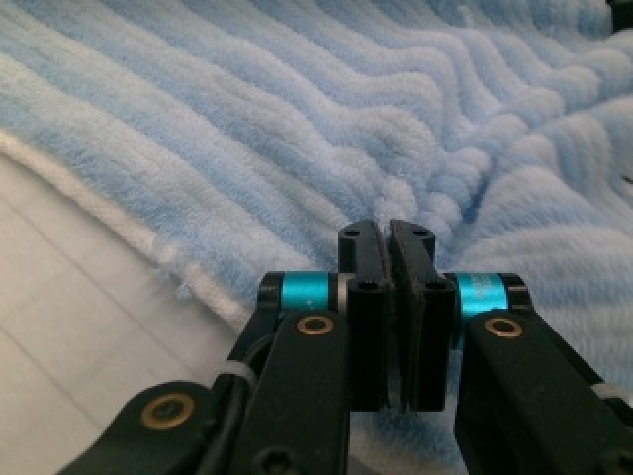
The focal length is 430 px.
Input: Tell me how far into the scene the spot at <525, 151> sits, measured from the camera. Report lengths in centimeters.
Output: 13.6 cm.
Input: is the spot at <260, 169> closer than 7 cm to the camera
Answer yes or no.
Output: No.
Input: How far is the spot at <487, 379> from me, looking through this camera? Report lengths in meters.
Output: 0.063 m.
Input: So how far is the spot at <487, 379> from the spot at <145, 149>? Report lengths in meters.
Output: 0.110 m.
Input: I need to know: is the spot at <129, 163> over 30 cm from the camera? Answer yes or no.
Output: No.
